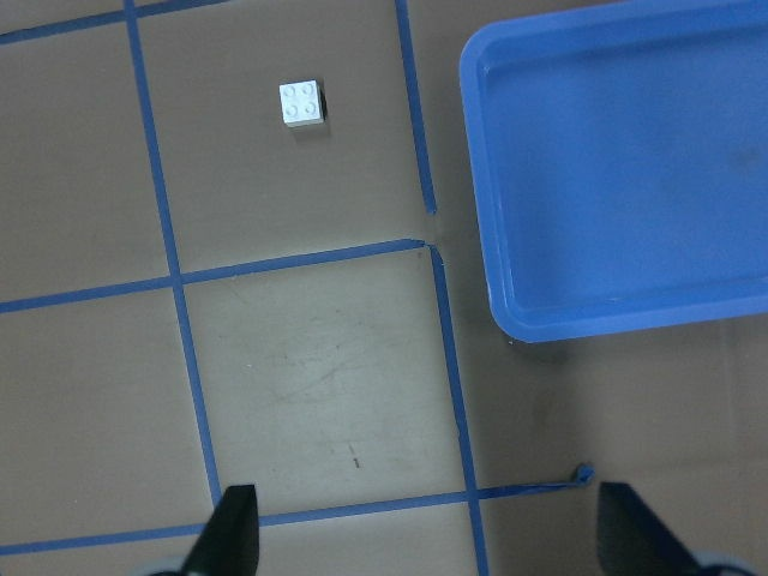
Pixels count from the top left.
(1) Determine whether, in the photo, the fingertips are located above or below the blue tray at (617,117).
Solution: Below.
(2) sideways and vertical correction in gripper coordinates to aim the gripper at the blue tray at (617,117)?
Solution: 185 millimeters to the right; 172 millimeters up.
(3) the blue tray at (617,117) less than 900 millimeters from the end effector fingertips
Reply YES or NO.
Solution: YES.
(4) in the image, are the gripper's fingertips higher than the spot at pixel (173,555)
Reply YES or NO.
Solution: YES.
